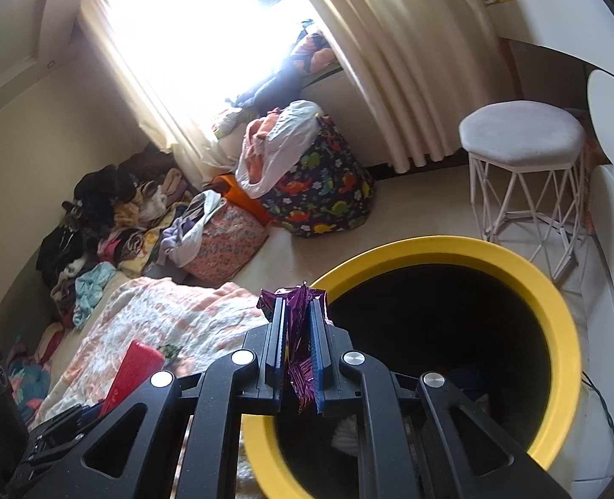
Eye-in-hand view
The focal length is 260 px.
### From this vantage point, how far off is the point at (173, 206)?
1.66 m

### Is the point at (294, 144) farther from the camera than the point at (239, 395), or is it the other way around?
the point at (294, 144)

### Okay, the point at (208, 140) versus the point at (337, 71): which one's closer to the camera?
the point at (337, 71)

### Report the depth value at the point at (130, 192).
1.42 m

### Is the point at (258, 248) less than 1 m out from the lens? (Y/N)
N

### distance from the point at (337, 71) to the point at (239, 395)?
1.30 m

